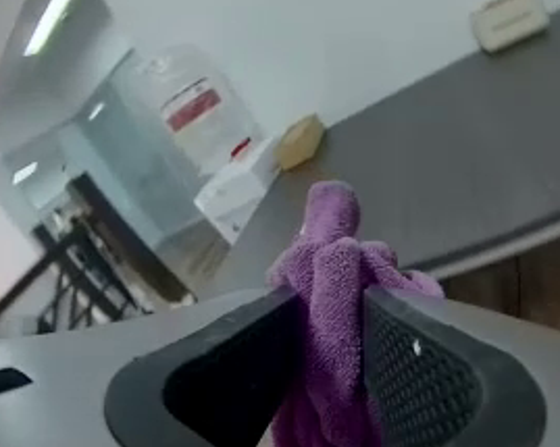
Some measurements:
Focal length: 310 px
Say the depth of the cloth at [329, 323]. Report lengths in mm. A rough figure will do. Format: JSON
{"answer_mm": 107}
Roughly how far is point [525, 196] from the cloth at [329, 323] in the actual scene in mm? A rough figure will do. Format: JSON
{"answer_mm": 348}
point [88, 242] further from lens than point [452, 335]
Format: JSON
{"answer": true}
Quick sanity check: point [257, 314] more than 200 millimetres out from the camera? Format: JSON
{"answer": false}
dist point [88, 242] to point [246, 25] in mm? A rough figure will do. Format: JSON
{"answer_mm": 1750}
What distance separates point [155, 275] from the camera in mm? A rough figure will do. Format: JSON
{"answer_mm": 2344}
Given 500 millimetres, is point [463, 25] nearer the camera than that? Format: JSON
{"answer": false}
